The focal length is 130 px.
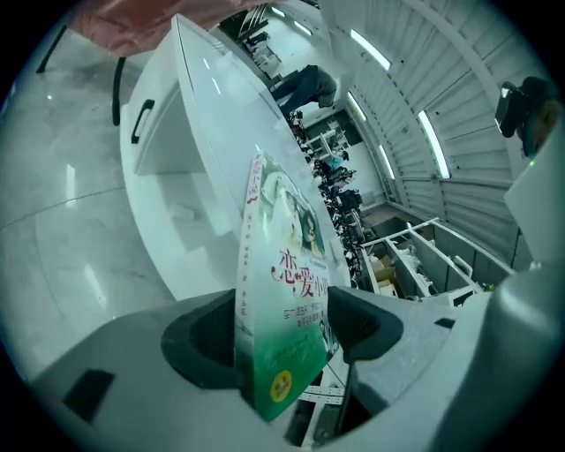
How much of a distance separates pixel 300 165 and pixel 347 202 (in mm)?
4002

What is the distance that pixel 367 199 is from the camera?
4.74 metres

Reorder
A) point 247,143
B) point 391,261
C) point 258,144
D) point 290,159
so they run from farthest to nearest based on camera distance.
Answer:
point 391,261
point 290,159
point 258,144
point 247,143

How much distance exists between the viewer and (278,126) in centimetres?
34.2

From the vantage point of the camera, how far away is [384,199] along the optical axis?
180.01 inches

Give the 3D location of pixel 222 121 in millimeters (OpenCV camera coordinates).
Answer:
(-72, -120, 125)

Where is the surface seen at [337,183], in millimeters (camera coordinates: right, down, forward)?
(1466, -1122, 3413)

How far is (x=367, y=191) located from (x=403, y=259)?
4.26 meters

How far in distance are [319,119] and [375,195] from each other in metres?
3.81

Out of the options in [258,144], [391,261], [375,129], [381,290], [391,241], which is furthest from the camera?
[375,129]

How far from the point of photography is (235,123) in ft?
0.48

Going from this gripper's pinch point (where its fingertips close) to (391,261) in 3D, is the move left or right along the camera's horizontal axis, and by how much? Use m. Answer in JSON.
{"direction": "right", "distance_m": 1.293}

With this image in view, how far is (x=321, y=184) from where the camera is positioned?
4.794 feet

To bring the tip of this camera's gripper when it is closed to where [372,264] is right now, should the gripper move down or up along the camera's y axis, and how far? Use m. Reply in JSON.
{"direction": "down", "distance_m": 0.471}

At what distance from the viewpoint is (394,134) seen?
9.288 ft

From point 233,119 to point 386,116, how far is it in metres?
4.96

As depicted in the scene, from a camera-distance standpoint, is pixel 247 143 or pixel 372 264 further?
pixel 372 264

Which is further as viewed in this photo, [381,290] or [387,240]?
[387,240]

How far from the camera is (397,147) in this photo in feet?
9.92

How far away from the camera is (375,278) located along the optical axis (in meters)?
1.33

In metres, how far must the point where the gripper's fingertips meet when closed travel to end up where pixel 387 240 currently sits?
2.30

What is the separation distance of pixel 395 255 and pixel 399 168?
3.87m

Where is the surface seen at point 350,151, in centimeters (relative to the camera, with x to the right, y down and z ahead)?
(254.8, -281.2, 447.6)

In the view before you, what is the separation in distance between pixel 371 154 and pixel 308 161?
4996 mm

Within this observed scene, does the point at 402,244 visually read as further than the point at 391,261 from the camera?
Yes

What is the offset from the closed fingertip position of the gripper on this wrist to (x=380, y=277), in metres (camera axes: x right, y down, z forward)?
(1.130, 0.573, 1.197)

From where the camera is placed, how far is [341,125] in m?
4.38
